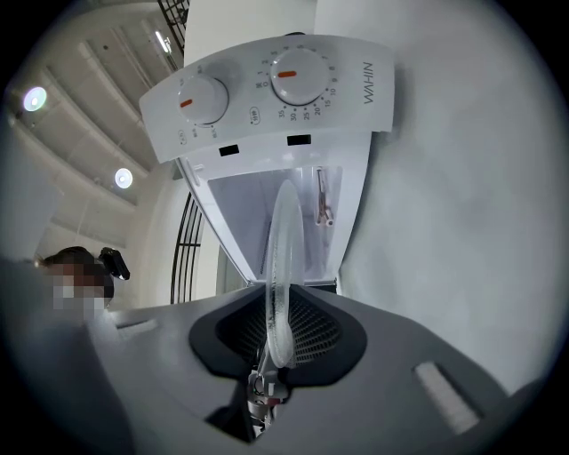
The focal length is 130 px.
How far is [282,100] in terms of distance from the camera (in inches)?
3.12

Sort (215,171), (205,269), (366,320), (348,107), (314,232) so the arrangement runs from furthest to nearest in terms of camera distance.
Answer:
(205,269), (314,232), (215,171), (348,107), (366,320)

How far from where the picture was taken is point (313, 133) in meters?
0.12

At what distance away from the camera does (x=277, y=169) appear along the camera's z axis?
0.14 m

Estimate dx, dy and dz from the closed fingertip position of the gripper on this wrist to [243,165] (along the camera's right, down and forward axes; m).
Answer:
(-0.042, -0.119, 0.036)

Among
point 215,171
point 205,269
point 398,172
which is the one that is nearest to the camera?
point 398,172

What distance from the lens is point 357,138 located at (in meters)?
0.12

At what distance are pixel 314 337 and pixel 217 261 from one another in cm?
244.4

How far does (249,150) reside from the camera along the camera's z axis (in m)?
0.13

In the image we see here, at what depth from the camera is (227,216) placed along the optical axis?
0.20 meters

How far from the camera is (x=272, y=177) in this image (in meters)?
0.42

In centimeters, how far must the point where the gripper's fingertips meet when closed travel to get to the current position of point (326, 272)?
23.1

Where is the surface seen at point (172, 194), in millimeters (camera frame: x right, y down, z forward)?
(-2858, -745, 2760)

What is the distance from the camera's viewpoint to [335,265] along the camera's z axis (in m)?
0.28

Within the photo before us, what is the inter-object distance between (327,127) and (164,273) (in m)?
3.54

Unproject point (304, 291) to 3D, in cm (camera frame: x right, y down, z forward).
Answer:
(1.4, 5.1, 9.5)

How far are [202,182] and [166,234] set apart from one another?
3469mm

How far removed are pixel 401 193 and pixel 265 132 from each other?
14.5 centimetres

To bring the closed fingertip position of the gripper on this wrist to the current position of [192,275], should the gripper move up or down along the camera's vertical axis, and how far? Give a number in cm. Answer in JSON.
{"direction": "down", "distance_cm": 95.0}

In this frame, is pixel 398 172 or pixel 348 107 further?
pixel 398 172

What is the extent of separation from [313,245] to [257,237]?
17.1 centimetres

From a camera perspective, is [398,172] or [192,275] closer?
[398,172]

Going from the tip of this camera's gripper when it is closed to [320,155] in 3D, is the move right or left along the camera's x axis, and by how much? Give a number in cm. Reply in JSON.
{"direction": "right", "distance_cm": 4.4}

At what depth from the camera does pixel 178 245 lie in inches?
92.99

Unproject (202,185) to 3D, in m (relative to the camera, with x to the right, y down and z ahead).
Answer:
(-0.112, -0.051, 0.158)

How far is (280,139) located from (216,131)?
62 millimetres

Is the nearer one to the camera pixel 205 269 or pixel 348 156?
pixel 348 156
